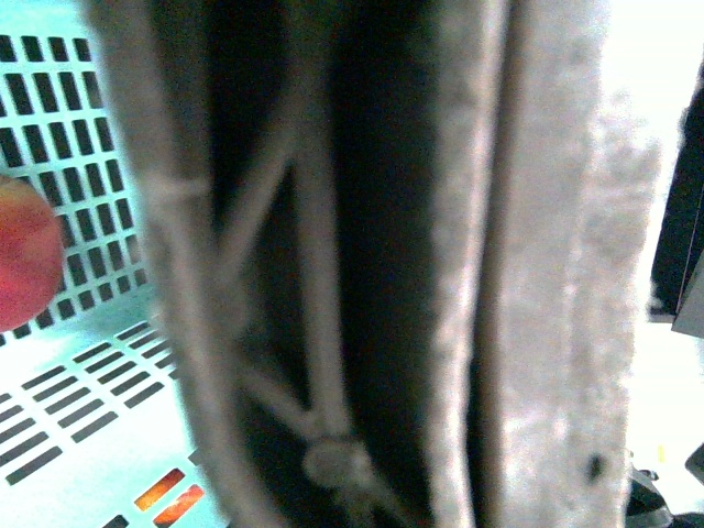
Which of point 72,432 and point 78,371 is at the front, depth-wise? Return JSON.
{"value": "point 72,432"}
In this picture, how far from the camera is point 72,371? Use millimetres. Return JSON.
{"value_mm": 253}
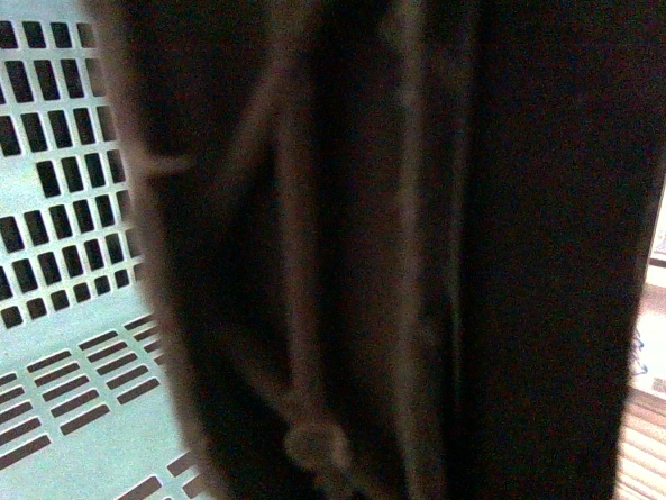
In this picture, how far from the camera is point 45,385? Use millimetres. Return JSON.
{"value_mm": 242}
